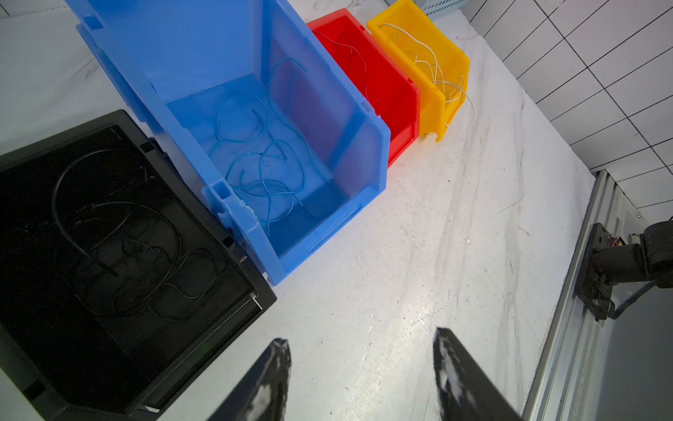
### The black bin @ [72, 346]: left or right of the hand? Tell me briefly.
Should be left.

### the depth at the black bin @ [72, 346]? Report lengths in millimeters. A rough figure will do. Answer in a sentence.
The depth is 151 millimetres.

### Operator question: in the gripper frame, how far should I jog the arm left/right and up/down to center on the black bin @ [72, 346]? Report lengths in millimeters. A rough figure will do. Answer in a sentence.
It's 176 millimetres left and 52 millimetres down in the gripper's frame.

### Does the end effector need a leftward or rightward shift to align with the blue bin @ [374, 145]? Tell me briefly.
The blue bin @ [374, 145]? right.

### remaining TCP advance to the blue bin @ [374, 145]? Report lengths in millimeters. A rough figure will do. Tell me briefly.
Approximately 167 millimetres.

